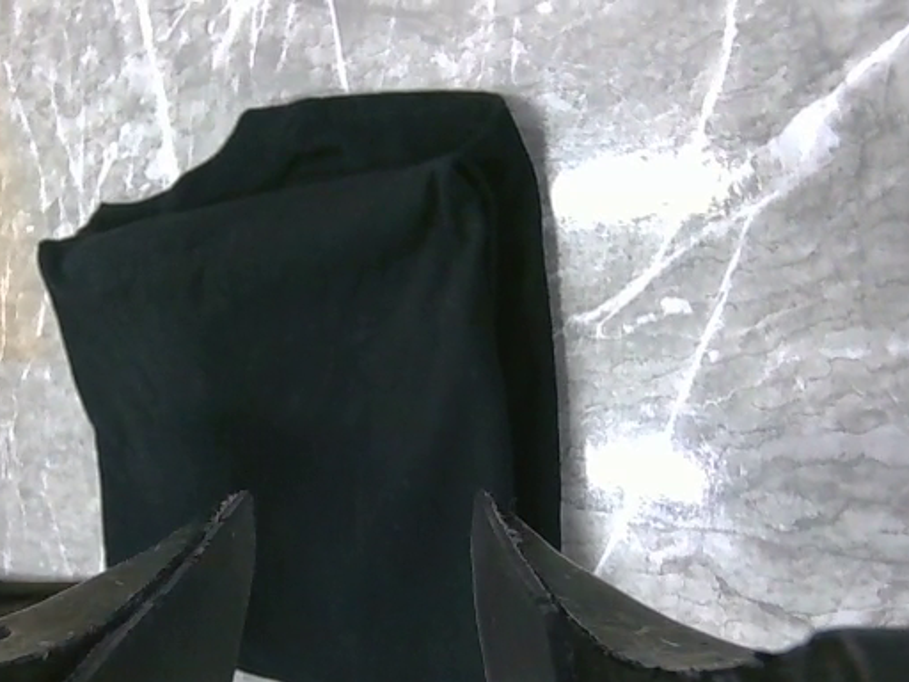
So is the shirt located at x=320, y=302 left of the fingers, or right of them? Tell me briefly.
The shirt located at x=320, y=302 is positioned to the gripper's left.
How far is it, along the gripper's heading, from the fingertips to the shirt located at x=320, y=302, in cm? Round it. Tell me briefly.
The approach-axis offset between the TCP and the shirt located at x=320, y=302 is 13 centimetres.
